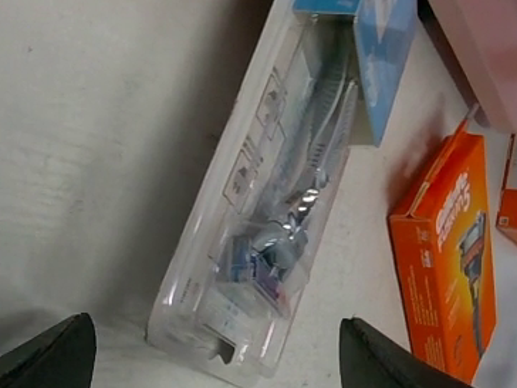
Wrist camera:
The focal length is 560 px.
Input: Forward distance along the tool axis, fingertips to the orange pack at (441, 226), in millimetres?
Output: Around 143 mm forward.
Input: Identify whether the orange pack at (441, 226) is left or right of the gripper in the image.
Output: right
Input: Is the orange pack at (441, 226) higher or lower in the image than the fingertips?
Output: The orange pack at (441, 226) is higher in the image.
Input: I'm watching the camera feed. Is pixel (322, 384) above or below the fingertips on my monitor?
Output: Pixel (322, 384) appears below the fingertips in the picture.
